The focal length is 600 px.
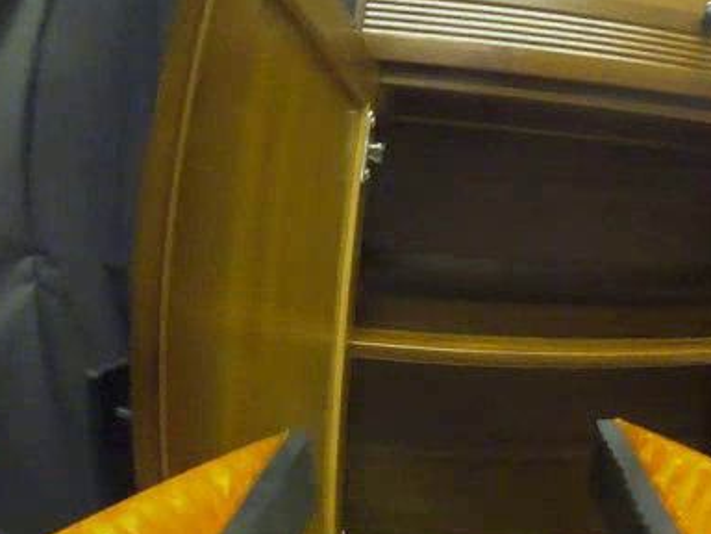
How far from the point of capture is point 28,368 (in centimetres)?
95.4

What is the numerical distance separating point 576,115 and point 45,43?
1.009 m

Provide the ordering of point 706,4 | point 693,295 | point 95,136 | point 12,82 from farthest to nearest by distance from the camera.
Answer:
point 95,136, point 12,82, point 693,295, point 706,4

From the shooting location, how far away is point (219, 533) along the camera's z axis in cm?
10.6

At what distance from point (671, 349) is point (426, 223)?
0.428m

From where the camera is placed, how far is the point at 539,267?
80.4 centimetres

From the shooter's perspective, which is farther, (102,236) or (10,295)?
(102,236)

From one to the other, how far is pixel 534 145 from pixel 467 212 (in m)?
0.142

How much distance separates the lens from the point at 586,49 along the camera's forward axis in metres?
0.406

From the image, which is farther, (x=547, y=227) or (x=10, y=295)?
(x=10, y=295)

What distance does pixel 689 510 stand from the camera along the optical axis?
0.313 feet

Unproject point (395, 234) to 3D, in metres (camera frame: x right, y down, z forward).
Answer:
(0.055, -0.050, 0.818)

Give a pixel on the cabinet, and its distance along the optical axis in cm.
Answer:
[630, 47], 40.3 cm

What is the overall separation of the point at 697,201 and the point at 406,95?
55.0 centimetres

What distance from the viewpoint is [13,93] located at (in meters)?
0.921

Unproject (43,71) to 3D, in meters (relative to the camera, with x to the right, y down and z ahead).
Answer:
(-0.617, -0.386, 0.971)

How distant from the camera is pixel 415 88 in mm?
428

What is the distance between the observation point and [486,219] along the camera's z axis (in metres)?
0.802
